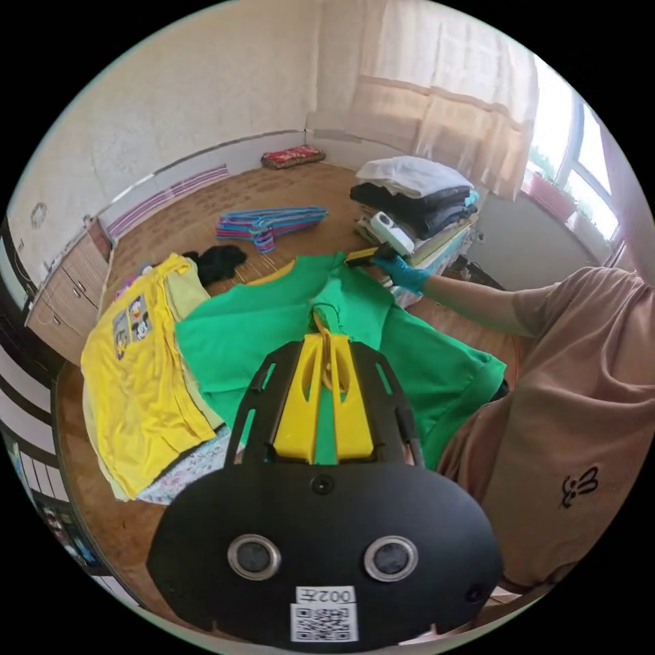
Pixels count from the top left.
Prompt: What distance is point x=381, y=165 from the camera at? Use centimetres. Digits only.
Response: 50.7

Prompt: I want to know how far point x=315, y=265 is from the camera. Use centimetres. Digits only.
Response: 61.9

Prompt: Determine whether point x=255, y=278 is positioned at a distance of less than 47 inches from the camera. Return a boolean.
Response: true

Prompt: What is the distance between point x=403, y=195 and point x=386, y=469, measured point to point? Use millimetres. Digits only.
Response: 640

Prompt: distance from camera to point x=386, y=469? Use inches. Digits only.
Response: 1.9

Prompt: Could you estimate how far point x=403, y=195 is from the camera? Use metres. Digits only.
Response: 0.459

